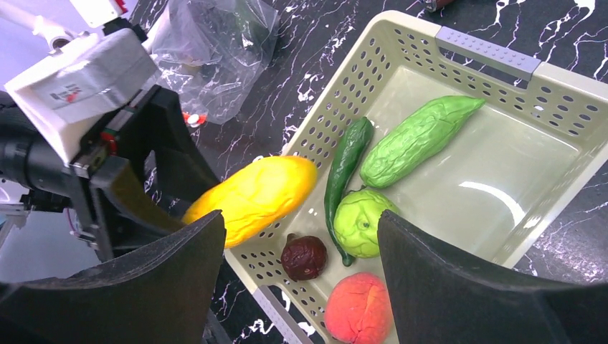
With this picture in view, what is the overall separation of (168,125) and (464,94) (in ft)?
0.909

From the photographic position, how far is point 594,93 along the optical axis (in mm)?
195

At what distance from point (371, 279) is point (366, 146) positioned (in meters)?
0.141

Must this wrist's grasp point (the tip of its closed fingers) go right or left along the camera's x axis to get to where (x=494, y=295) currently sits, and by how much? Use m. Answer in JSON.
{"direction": "right", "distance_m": 0.037}

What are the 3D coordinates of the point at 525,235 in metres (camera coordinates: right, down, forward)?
(0.153, 0.042, 0.213)

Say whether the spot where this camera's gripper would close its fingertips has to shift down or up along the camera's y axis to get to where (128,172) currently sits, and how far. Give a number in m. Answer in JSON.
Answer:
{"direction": "up", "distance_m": 0.021}

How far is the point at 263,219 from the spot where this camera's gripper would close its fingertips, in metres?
0.074

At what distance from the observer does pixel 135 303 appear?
2.77 inches

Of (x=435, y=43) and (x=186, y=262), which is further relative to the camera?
(x=435, y=43)

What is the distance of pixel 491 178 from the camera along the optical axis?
28.7cm

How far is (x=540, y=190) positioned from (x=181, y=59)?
510mm

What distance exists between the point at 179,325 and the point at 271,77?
41.1cm

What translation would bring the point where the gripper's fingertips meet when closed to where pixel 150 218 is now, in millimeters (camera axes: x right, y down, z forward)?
(-98, 9, 52)

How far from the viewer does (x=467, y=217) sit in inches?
11.50

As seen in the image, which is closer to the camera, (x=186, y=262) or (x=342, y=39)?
(x=186, y=262)

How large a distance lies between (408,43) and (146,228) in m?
0.276

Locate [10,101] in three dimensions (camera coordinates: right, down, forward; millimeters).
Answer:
(-189, -47, 198)

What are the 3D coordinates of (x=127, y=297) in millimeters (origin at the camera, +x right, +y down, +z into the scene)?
(-39, 27, 67)

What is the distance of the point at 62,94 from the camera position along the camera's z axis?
0.467 feet

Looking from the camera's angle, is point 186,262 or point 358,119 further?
point 358,119

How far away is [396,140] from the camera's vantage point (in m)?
0.297

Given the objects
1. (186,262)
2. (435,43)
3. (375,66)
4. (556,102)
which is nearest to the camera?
(186,262)

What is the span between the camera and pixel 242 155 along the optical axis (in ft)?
1.504

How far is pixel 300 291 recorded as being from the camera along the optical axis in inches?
13.26

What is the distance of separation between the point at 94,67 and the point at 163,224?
0.110 m

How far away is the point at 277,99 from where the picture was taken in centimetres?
44.4

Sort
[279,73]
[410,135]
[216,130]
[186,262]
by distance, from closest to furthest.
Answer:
[186,262], [410,135], [279,73], [216,130]
